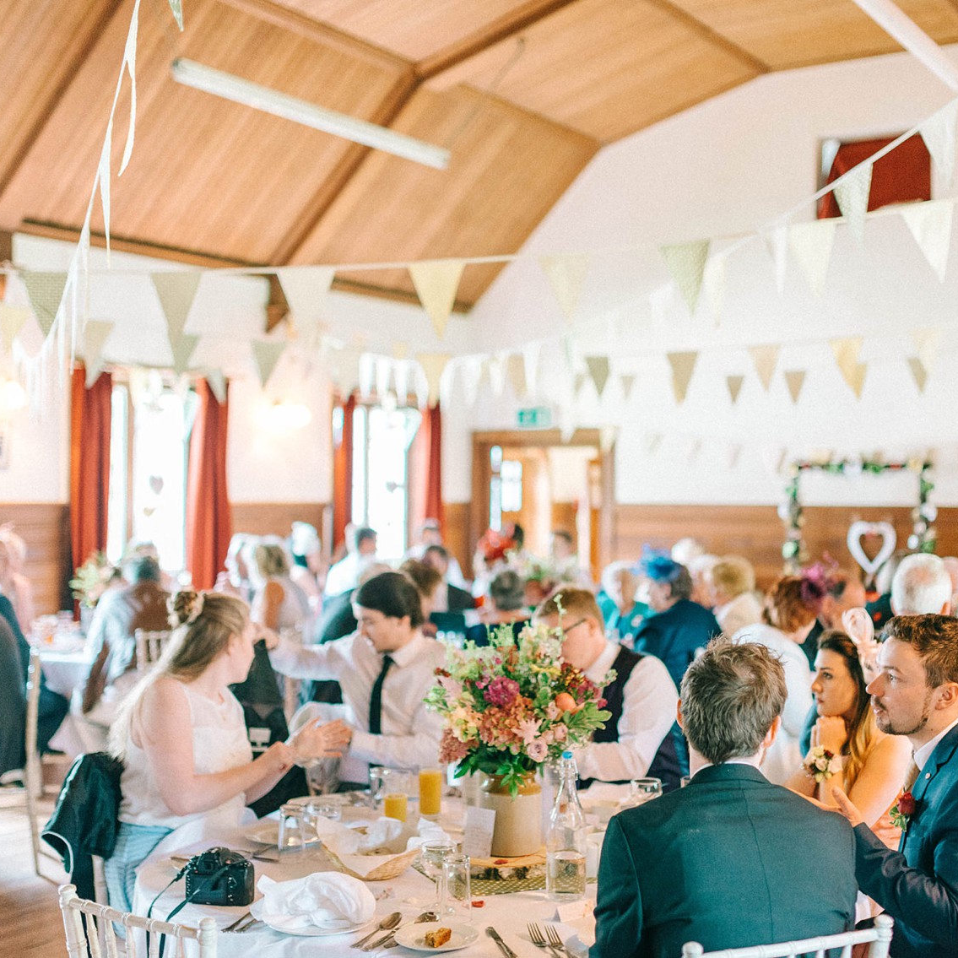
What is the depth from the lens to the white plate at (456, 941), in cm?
227.3
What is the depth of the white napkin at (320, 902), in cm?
232.2
